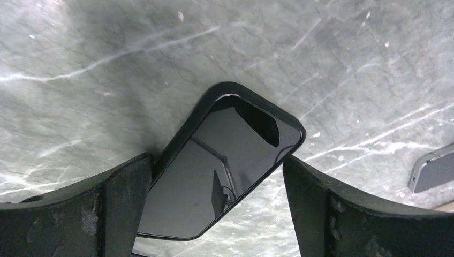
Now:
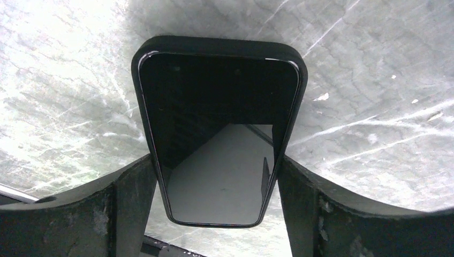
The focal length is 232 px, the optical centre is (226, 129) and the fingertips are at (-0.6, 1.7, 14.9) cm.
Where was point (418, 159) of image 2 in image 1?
[365, 169]
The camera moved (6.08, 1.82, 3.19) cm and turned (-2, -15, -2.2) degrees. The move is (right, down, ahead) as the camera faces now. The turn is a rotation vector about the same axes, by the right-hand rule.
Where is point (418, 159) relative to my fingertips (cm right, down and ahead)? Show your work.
Match in image 1: (365, 169)
Lens distortion: small
Without the rotation = (365, 169) rotated by (2, 15, 2.2) degrees = (462, 177)
Parallax in x = 462 - 418 = 44 px
Pixels from centre = 462 - 226 = 236 px
Depth = (focal length * move right - pixels from centre * move ahead) / parallax = (232 * 6.08 - 236 * 3.19) / 44 = (1410.56 - 752.84) / 44 = 657.72 / 44 = 14.9 cm
Right of the camera: about 12.5 cm
Down from the camera: about 1.9 cm
Offset = (right, down, depth) - fingertips = (12.5, 1.9, 14.9) - (-0.6, 1.7, 14.9) = (13.1, 0.2, 0.0) cm
Is that point where the fingertips would close? no
